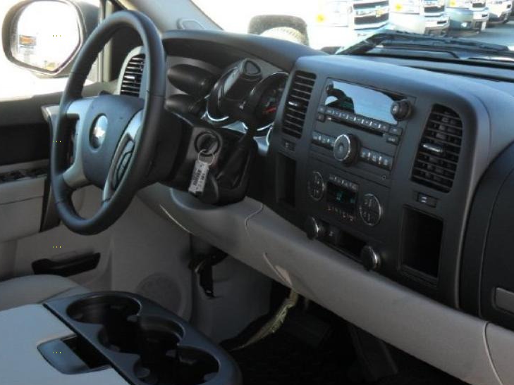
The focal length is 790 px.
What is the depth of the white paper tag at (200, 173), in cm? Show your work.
Endpoints: (203, 159), (195, 194)
Real span ≈ 9.0 cm
Apparent span = √((203 − 195)² + (194 − 159)²) = 36 px
Depth = focal length × real span ÷ apparent span = 790 × 9.0 ÷ 36 = 197.5 cm
